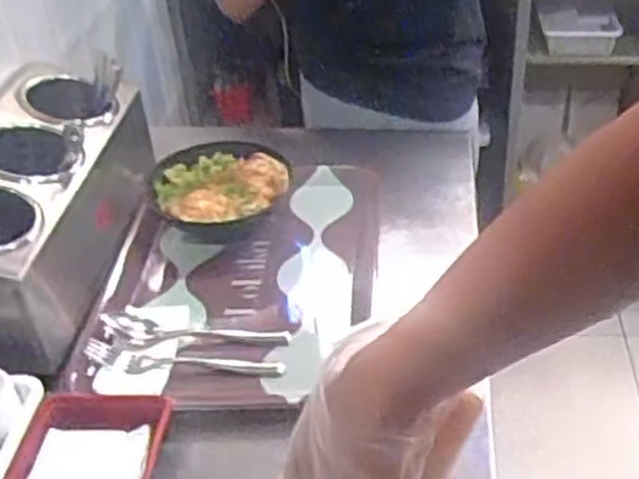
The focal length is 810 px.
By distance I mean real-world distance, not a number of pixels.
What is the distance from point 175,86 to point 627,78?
1.180 metres

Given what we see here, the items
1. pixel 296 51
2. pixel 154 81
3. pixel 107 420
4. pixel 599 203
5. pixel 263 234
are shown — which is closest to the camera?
pixel 599 203

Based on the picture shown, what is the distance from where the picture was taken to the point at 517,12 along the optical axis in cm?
157.4

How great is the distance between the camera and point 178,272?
1.004 metres

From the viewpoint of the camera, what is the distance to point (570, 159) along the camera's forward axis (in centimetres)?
45.2

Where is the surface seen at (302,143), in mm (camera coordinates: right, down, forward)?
(-23, -149, 1271)

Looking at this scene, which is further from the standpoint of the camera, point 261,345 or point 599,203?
point 261,345

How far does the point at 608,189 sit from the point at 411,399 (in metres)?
0.167

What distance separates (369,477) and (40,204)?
55.5 cm

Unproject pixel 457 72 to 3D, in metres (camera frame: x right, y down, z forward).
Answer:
(0.283, -0.342, 1.621)

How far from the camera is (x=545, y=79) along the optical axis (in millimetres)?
1978

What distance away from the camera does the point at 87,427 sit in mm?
811

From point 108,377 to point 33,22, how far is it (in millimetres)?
547

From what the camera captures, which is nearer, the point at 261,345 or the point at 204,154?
the point at 261,345

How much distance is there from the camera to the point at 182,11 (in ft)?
5.622

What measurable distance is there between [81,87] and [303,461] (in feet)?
2.365

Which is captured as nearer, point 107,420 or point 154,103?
point 107,420

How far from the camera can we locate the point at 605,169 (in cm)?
44.5

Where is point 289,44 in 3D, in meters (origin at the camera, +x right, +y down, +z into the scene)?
(-0.052, -0.362, 1.512)

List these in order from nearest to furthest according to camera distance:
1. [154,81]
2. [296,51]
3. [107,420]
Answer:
[107,420]
[296,51]
[154,81]

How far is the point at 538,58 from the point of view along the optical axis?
1654 mm

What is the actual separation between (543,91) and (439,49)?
0.571 meters

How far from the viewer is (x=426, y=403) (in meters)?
0.468
